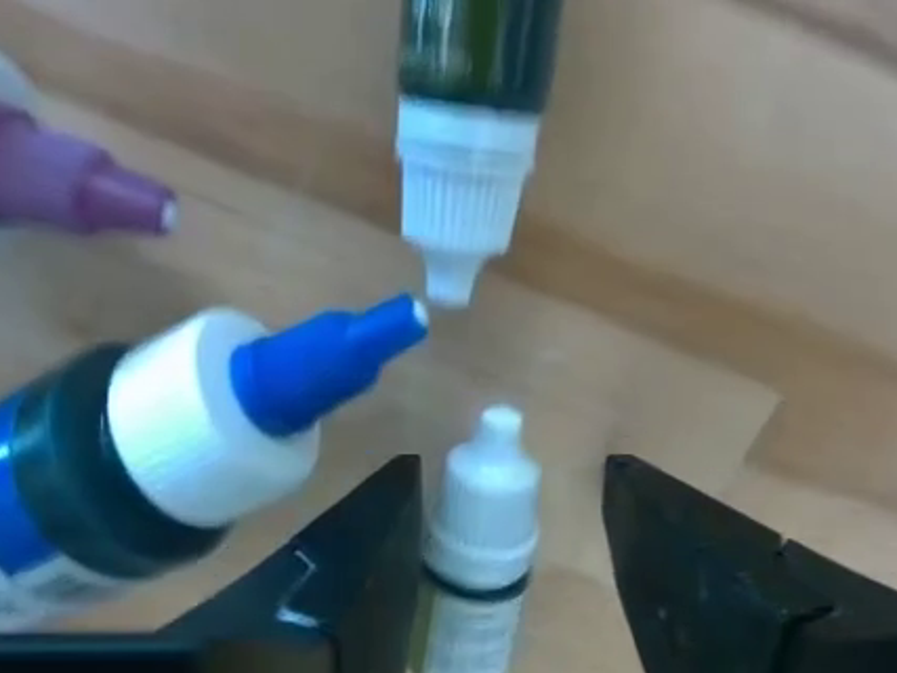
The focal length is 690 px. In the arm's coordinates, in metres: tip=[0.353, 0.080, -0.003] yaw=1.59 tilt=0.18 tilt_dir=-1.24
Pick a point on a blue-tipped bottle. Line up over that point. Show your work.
Blue-tipped bottle: pixel (68, 495)
Going straight down, the gripper lands at: (531, 493)
Offset right in the picture ≈ -0.055 m
Offset up in the picture ≈ 0.014 m
Picture right, in the arm's axes = (cos(yaw), sin(yaw)) = (cos(1.59), sin(1.59)) = (-0.019, 1.000)
Picture up, in the arm's axes = (-sin(yaw), cos(yaw)) = (-1.000, -0.019)
Move = offset right × picture right + offset up × picture up = -0.055 × (-0.019, 1.000) + 0.014 × (-1.000, -0.019) = (-0.013, -0.055) m
Goal = tip + move = (0.353, 0.080) + (-0.013, -0.055) = (0.340, 0.025) m
Distance to move = √((-0.013)² + (-0.055)²) = 0.057 m
Lined up already (within 0.02 m)? 0.057 ≥ 0.02, so no
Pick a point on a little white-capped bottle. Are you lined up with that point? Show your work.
Little white-capped bottle: pixel (471, 549)
Going straight down, the gripper lands at: (531, 493)
Offset right in the picture ≈ -0.008 m
Offset up in the picture ≈ -0.004 m
Picture right, in the arm's axes = (cos(yaw), sin(yaw)) = (cos(1.59), sin(1.59)) = (-0.019, 1.000)
Picture up, in the arm's axes = (-sin(yaw), cos(yaw)) = (-1.000, -0.019)
Move = offset right × picture right + offset up × picture up = -0.008 × (-0.019, 1.000) + (-0.004) × (-1.000, -0.019) = (0.004, -0.008) m
Goal = tip + move = (0.353, 0.080) + (0.004, -0.008) = (0.357, 0.072) m
Distance to move = √(0.004² + (-0.008)²) = 0.009 m
Lined up (within 0.02 m)? 0.009 < 0.02, so yes
